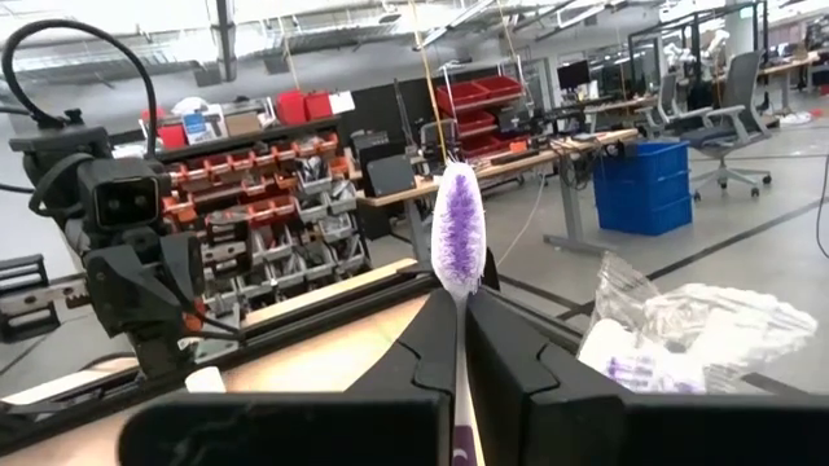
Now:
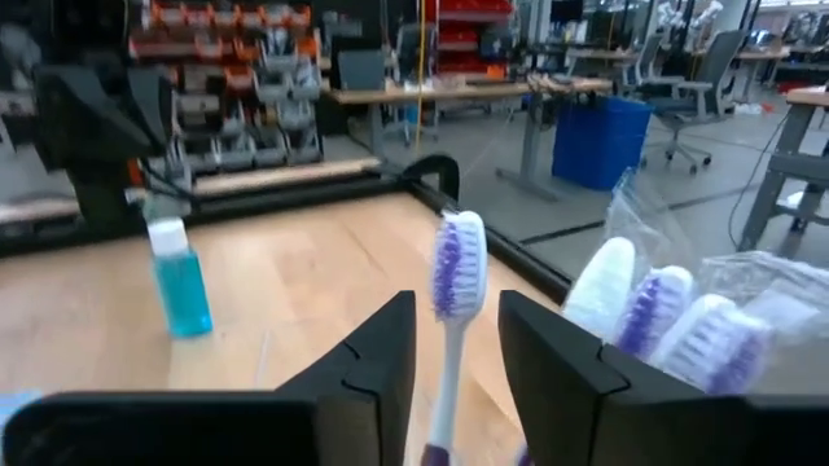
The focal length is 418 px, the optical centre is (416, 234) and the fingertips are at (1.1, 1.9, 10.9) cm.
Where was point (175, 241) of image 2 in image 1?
[209, 386]
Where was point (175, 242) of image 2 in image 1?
[209, 387]
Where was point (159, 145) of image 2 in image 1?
[189, 302]
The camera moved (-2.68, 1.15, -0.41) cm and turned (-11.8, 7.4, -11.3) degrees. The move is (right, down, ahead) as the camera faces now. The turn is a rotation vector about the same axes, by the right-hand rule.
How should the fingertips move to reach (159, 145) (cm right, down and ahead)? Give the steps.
Match in image 1: (189, 302)
Lens distortion: small
With the camera's turn undone = (189, 302) rotated by (11.8, -7.4, 11.3) degrees = (113, 163)
Shift in x = 113 − 159 = -46 px
Pixels from centre = 113 − 416 = -303 px
Depth = (focal length × move right − pixels from centre × move ahead) / shift = (418 × (-2.68) − (-303) × (-0.41)) / (-46) = (-1120.24 − 124.23) / (-46) = -1244.47 / (-46) = 27.1 cm
Right of the camera = (x − centre x) × depth / focal length = (159 − 416) × 27.1 / 418 = -16.7 cm
Down from the camera = (y − centre y) × depth / focal length = (145 − 234) × 27.1 / 418 = -5.8 cm
Offset = (right, down, depth) − fingertips = (-16.7, -5.8, 27.1) − (1.1, 1.9, 10.9) = (-17.8, -7.7, 16.2) cm
Between the fingers? no
